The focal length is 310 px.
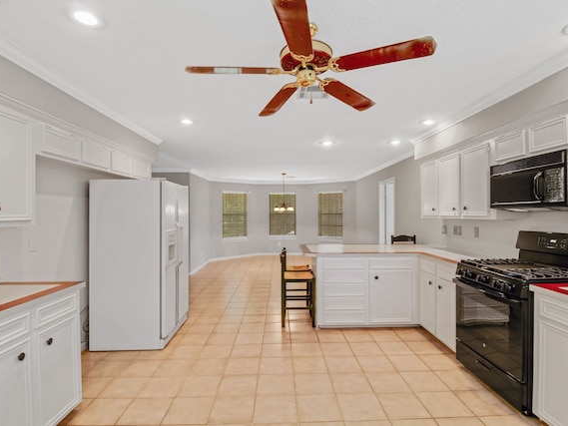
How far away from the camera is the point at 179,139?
4.39 m

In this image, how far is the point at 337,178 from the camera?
936 centimetres

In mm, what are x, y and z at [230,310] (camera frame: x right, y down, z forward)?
(-787, 1421, 4499)

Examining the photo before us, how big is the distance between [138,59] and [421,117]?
115 inches

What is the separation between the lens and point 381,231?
7239mm

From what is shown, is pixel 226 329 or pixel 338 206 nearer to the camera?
pixel 226 329

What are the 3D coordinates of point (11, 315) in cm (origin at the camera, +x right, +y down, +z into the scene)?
(-148, 56, 167)

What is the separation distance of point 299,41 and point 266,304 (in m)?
4.07

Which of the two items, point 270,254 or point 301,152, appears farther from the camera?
point 270,254

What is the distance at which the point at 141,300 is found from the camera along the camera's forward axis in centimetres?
320

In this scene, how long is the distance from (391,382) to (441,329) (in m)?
0.99

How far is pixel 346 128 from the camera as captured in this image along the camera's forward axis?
13.0 feet

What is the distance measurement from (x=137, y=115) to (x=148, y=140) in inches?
35.0

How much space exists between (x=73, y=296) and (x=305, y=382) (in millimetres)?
1912

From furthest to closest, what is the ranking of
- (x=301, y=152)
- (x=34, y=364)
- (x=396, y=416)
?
1. (x=301, y=152)
2. (x=396, y=416)
3. (x=34, y=364)

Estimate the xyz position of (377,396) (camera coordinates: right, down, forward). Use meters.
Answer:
(0.72, 1.42, 2.41)

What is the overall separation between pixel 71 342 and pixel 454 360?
3.25 metres

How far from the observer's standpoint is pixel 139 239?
10.5 feet

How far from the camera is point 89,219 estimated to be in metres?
3.19

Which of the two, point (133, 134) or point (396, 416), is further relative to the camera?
point (133, 134)

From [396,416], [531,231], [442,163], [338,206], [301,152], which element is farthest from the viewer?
[338,206]

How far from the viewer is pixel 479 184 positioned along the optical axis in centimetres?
314

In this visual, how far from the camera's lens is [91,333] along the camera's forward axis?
317 centimetres
